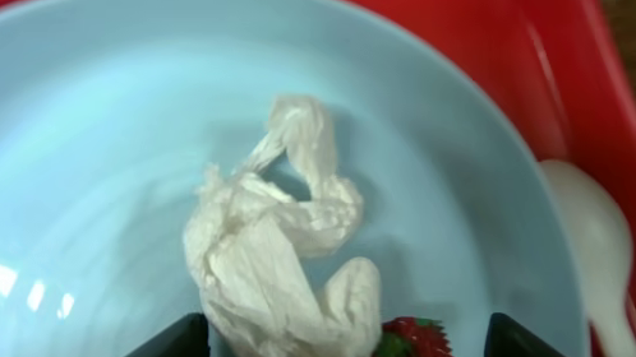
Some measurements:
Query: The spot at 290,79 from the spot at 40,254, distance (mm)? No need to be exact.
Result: Approximately 76 mm.
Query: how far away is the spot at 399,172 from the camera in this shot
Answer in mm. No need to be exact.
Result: Approximately 122 mm.
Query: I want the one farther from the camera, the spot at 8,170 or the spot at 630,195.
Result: The spot at 630,195.
